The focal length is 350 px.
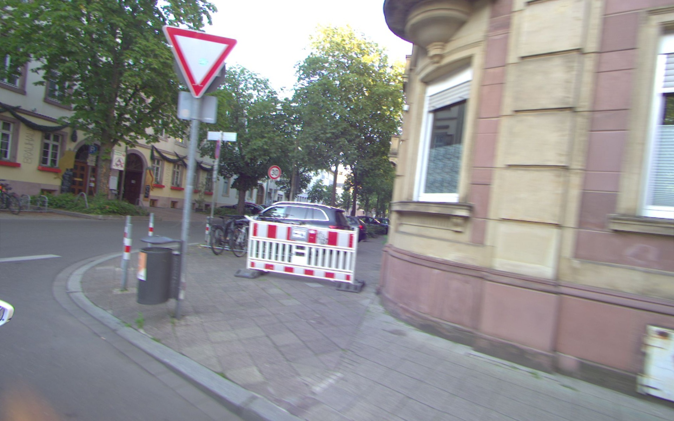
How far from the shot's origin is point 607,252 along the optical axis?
141 inches

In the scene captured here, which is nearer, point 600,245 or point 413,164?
point 600,245

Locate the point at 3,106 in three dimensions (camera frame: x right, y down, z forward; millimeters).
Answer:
(-16149, -5254, 16696)

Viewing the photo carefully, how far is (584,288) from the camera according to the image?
3.60 meters

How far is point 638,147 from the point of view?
11.5ft

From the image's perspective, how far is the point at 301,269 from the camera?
6.50m

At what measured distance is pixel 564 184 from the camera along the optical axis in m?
3.68

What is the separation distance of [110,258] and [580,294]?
8.33 m

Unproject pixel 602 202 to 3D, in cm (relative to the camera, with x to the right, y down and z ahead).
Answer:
(278, -18, 365)

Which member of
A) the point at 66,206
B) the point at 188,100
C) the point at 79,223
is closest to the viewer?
the point at 188,100

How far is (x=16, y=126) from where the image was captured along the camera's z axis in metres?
17.5

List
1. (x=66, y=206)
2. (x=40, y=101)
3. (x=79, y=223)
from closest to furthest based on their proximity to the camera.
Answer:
(x=79, y=223) → (x=66, y=206) → (x=40, y=101)

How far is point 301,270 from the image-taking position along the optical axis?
651 cm

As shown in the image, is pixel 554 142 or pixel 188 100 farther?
pixel 188 100

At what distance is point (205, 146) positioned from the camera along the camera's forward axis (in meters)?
28.7

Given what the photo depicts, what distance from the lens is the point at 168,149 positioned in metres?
28.0

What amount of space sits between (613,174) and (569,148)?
49 cm

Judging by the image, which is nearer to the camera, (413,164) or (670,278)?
(670,278)

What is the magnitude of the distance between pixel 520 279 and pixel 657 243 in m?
1.26

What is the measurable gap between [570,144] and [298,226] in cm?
691

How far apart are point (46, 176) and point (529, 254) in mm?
23954

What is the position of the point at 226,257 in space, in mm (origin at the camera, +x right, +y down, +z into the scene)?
(-2773, 902, 8620)

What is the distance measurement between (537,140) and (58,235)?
37.0 feet
